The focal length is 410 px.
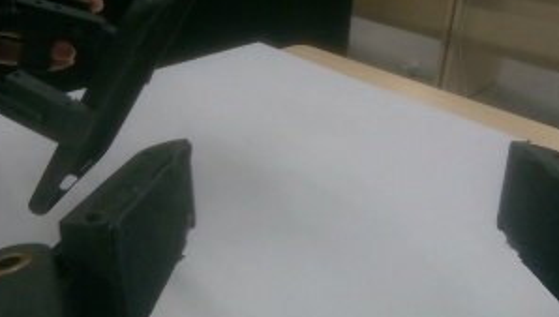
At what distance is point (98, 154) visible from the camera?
0.841 ft

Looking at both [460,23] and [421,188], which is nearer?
[421,188]

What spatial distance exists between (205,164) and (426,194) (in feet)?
0.637

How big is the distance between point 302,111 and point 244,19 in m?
1.171

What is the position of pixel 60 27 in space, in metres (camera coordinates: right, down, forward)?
(-0.134, -0.081, 0.257)

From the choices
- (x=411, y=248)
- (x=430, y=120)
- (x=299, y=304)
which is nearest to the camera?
(x=299, y=304)

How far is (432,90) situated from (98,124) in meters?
0.448

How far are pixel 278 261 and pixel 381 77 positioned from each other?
15.34 inches

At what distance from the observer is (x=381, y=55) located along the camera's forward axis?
7.342 feet

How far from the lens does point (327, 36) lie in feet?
5.087

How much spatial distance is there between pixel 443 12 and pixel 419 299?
1.661 metres

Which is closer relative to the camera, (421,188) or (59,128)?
(59,128)

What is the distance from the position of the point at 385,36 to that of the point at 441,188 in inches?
78.95

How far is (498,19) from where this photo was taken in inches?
58.58

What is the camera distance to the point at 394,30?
2.118m

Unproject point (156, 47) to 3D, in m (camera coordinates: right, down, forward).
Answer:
(-0.065, -0.059, 0.220)

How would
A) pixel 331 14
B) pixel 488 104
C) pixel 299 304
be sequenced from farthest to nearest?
pixel 488 104
pixel 331 14
pixel 299 304

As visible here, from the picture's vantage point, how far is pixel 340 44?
1520mm

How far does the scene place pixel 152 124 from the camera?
17.19 inches

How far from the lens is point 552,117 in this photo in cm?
179.5

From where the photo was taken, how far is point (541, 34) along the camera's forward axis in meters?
1.401

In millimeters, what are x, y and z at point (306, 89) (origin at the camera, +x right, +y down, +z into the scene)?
(35, -87, 508)
